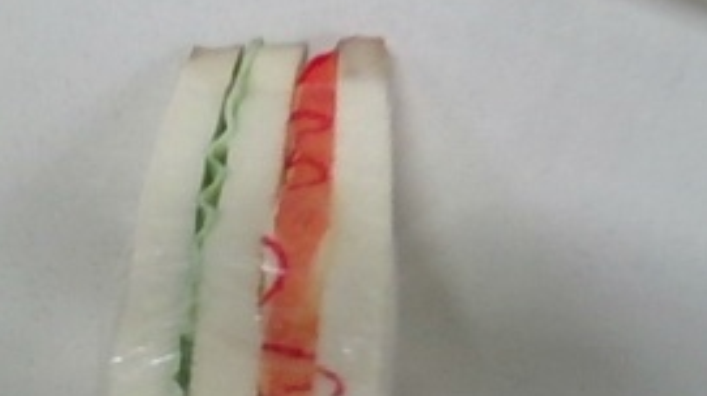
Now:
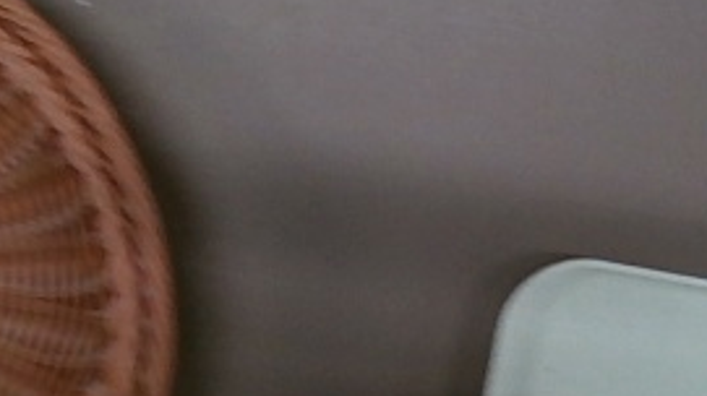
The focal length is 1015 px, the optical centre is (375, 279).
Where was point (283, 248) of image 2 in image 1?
out of view
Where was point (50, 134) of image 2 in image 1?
out of view
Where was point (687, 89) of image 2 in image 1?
out of view
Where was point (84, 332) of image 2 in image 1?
out of view
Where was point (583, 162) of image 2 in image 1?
out of view
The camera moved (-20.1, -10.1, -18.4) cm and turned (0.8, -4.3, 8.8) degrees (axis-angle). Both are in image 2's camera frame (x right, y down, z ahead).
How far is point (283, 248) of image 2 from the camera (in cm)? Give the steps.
In image 1: out of view, so can't triangulate
Depth ~ 41.6 cm
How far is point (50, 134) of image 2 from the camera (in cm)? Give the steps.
In image 1: out of view, so can't triangulate
Depth ~ 39.2 cm
